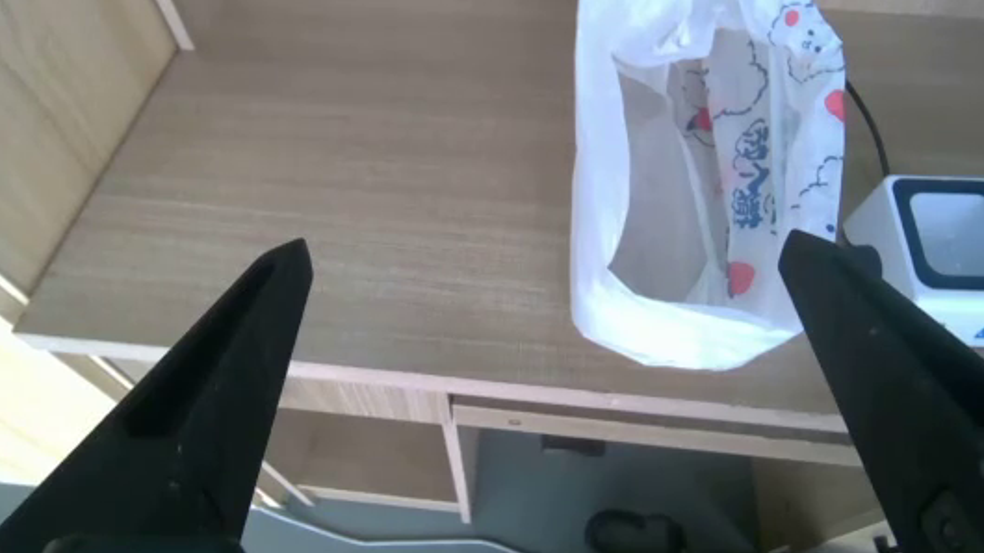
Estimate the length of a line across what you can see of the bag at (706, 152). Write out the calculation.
True size ≈ 17.9 cm
Endpoints: (576, 150), (843, 156)
Apparent size = sqrt((843 - 576)^2 + (156 - 150)^2) = 267 px
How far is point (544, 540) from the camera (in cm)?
102.0
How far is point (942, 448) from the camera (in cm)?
8.3
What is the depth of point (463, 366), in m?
0.429
